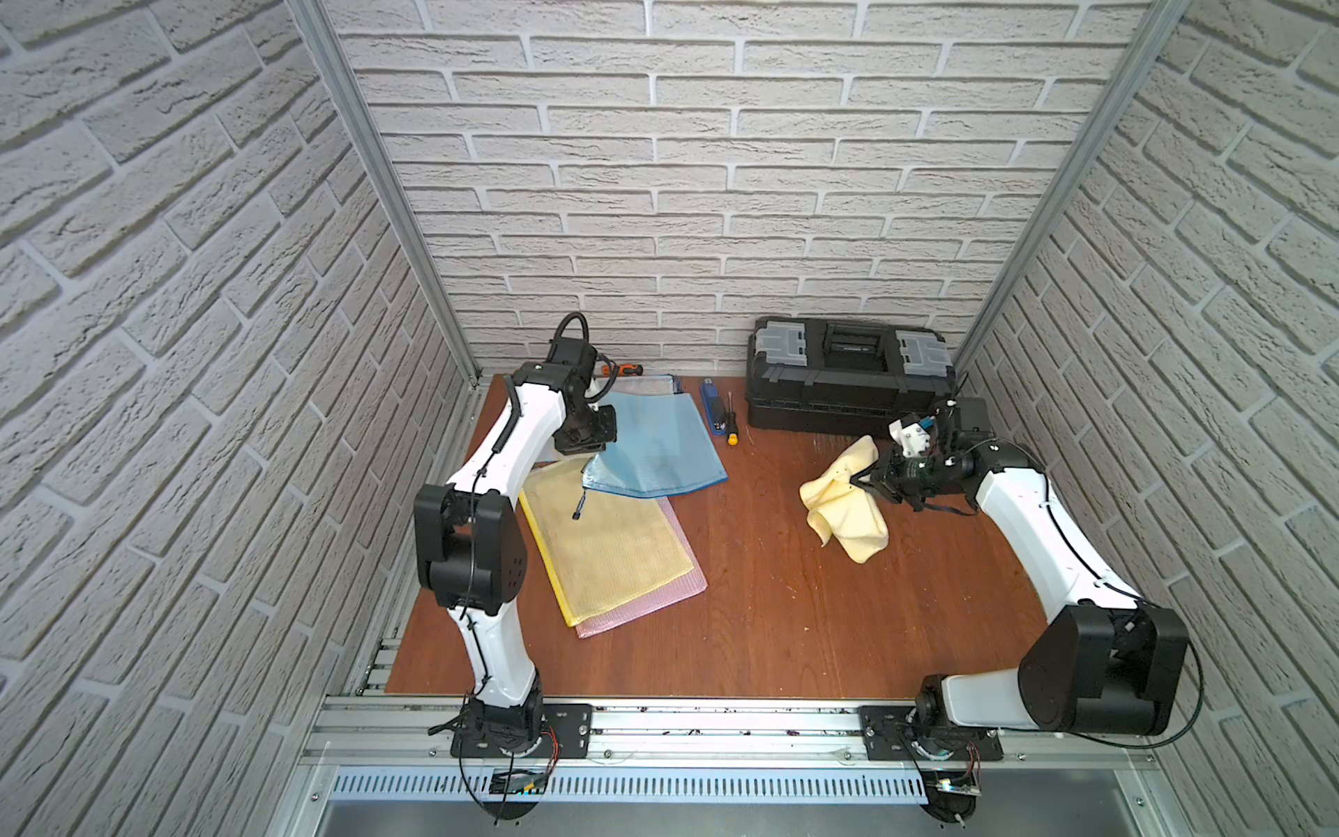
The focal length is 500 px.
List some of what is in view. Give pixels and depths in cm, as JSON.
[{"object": "pink document bag", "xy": [692, 584], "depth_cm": 89.5}, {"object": "black plastic toolbox", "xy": [813, 374], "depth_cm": 99.6}]
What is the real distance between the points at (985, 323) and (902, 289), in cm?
20.4
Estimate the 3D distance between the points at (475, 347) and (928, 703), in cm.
114.3
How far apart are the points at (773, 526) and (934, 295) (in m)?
0.623
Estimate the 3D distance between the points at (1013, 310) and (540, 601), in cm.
109.9
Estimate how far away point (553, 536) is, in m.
0.956
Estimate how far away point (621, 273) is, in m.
1.060
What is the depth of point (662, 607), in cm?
87.4
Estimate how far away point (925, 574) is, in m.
0.920
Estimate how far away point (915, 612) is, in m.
0.876
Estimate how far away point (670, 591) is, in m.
0.885
